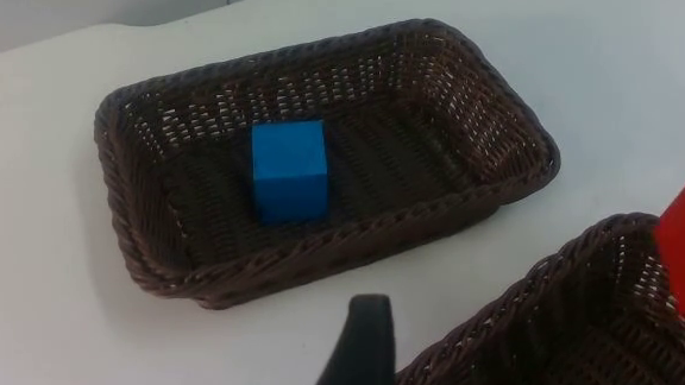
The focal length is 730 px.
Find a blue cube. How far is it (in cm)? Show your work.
Location: (287, 149)
Edge pixels: (287, 122), (292, 220)
Size in pixels = sqrt((292 - 287)^2 + (220 - 122)^2) = 98 px
Physical size: about 6.9 cm
Distance from the camera = focal length * physical size / size in pixels = 730 * 6.9 / 98 = 51.4 cm
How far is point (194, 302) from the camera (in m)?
0.490
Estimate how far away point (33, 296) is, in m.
0.492
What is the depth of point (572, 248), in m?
0.443
